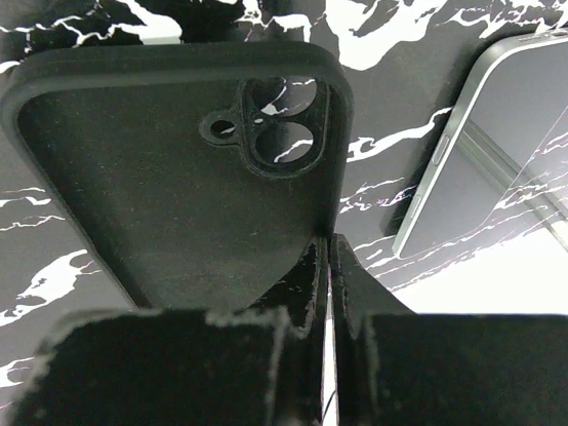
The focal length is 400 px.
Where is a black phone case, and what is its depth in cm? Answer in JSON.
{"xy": [197, 221], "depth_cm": 13.4}
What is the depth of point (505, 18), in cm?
13.6
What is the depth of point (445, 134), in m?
0.171
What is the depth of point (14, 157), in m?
0.097
